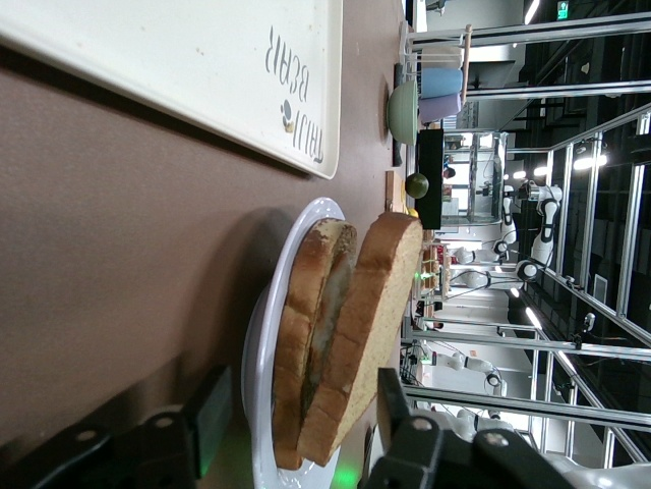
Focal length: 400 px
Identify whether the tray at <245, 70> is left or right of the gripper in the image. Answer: left
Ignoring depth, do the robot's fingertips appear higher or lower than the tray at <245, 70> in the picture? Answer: lower
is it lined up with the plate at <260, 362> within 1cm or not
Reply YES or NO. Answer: NO
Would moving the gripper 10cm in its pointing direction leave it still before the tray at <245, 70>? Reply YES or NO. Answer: NO
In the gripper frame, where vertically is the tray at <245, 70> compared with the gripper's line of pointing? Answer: up 15.5cm
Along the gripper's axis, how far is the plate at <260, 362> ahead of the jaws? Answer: 0.9cm
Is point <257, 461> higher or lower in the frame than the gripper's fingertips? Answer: lower
